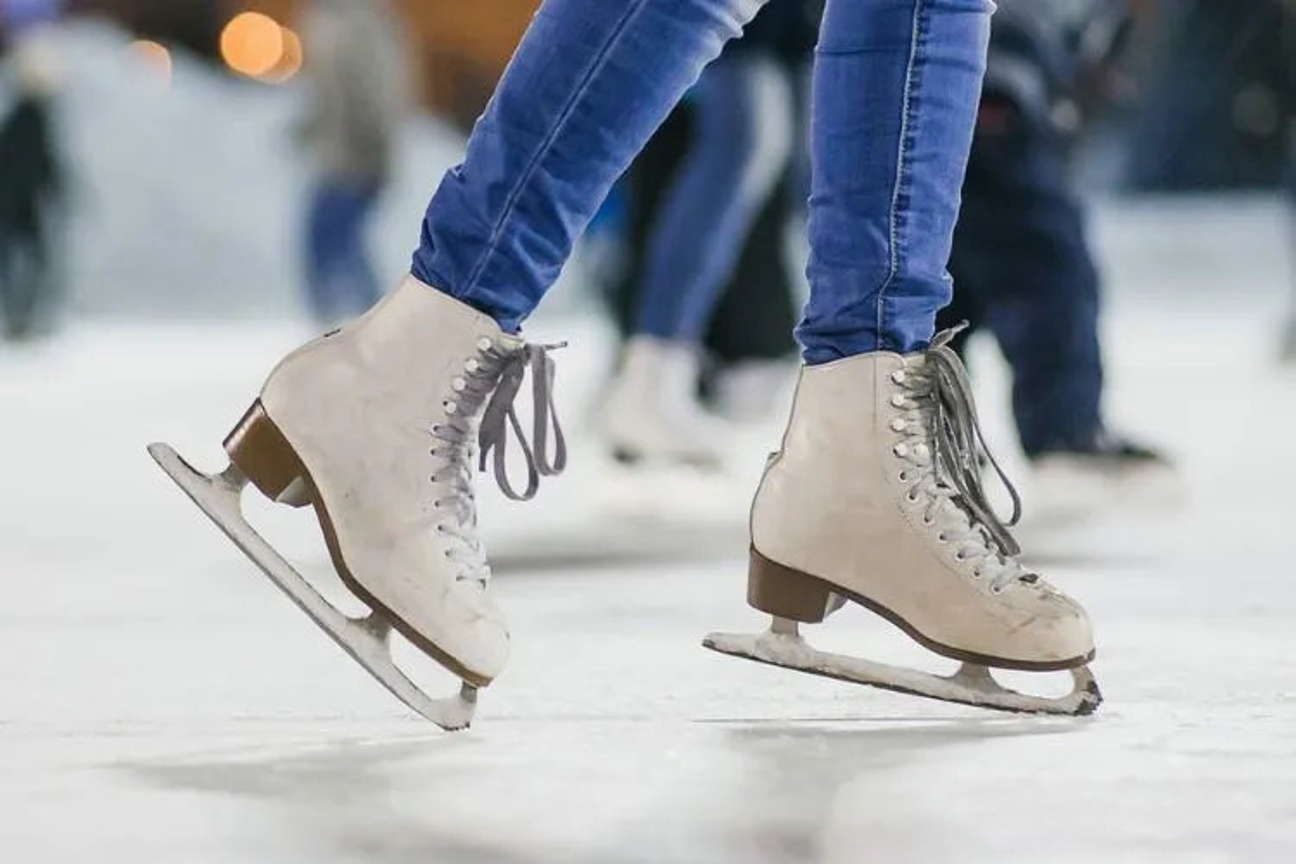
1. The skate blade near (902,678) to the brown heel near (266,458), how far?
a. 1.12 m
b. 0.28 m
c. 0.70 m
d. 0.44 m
d.
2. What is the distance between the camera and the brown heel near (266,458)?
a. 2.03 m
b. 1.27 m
a.
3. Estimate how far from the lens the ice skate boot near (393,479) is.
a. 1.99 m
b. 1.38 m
a.
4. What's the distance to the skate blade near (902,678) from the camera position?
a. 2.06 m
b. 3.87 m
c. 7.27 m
a.
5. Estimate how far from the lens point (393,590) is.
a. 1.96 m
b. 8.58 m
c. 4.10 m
a.
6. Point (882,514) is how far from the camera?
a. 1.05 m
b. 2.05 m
b.
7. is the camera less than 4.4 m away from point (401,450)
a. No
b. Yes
b.
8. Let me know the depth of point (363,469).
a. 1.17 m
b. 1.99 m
b.
